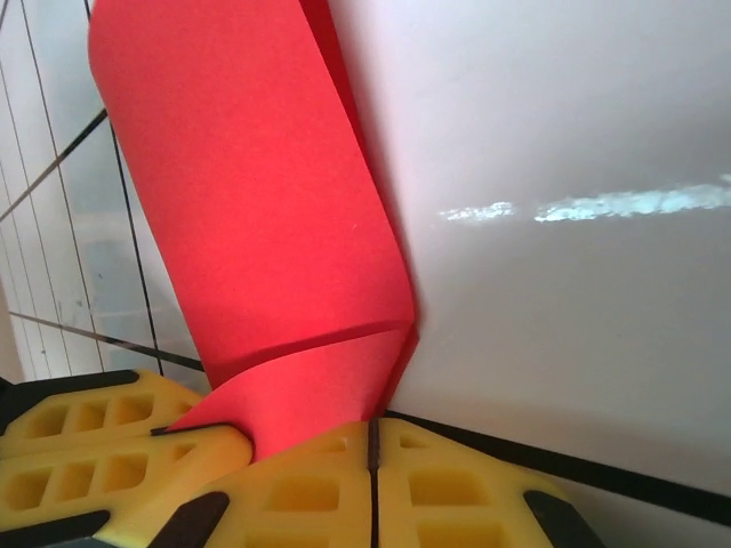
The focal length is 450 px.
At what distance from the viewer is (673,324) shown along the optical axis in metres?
0.054

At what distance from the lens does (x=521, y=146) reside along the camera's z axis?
0.208 feet

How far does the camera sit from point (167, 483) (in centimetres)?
11.5

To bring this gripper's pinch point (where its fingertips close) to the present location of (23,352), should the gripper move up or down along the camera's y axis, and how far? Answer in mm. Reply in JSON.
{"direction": "down", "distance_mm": 51}

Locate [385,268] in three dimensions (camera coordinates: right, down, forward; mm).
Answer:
(4, -2, 85)

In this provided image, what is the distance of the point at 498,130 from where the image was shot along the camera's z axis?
0.065 metres

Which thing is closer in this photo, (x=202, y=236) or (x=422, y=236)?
(x=422, y=236)

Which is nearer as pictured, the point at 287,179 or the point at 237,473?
the point at 237,473

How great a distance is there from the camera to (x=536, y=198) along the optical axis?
0.208 feet

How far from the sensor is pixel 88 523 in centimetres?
10.7

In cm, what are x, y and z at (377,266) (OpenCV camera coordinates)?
(0.2, -0.2, 8.6)

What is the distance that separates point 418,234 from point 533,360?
0.028 metres

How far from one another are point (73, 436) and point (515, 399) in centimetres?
12.1

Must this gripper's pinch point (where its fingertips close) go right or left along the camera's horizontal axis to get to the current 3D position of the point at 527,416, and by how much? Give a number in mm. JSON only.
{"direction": "right", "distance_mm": 23}

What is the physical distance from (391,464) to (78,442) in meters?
0.100

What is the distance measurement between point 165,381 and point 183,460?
1.25 inches

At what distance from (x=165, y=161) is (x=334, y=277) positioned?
0.232 ft

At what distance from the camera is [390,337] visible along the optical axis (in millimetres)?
86

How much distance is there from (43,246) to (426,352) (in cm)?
34.1

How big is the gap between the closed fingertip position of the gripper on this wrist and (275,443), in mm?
40

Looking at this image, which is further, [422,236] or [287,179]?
[287,179]

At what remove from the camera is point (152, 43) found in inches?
4.60

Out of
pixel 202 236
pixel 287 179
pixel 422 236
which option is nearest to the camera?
pixel 422 236

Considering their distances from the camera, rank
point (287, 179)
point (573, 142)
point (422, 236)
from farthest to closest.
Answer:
point (287, 179) > point (422, 236) > point (573, 142)

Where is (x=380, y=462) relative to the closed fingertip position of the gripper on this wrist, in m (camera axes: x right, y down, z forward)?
(0.000, -0.005, -0.022)

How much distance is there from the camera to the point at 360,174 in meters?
0.085

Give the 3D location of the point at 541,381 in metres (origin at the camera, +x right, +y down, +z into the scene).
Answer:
(0.027, 0.016, 0.068)
